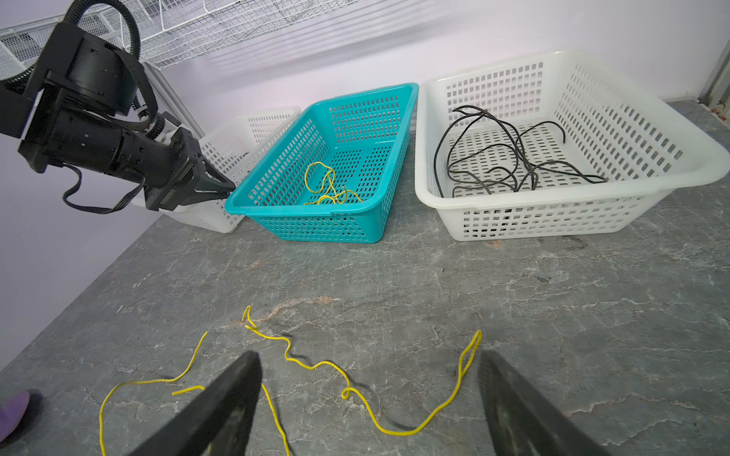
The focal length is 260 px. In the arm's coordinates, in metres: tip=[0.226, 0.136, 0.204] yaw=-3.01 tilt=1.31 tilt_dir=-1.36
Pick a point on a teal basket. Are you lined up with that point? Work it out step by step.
Teal basket: at (292, 212)
Where the gripper would land if lowered straight down: (432, 453)
Offset right in the image ≈ -0.123 m
Offset up in the image ≈ 0.215 m
Image right, in the arm's axes = (cos(yaw), sin(yaw)) = (cos(-3.01), sin(-3.01)) = (-0.991, -0.131)
Image up, in the arm's axes = (-sin(yaw), cos(yaw)) = (0.131, -0.991)
Move = offset right * image right + offset up * image up = -0.123 * (-0.991, -0.131) + 0.215 * (0.131, -0.991) = (0.150, -0.197) m
Goal = tip + move = (0.226, 0.136) + (0.150, -0.197) = (0.376, -0.061) m
Length of the move = sqrt(0.150^2 + (-0.197)^2) = 0.248 m
Lined up (within 0.02 m)? 0.248 >= 0.02, so no
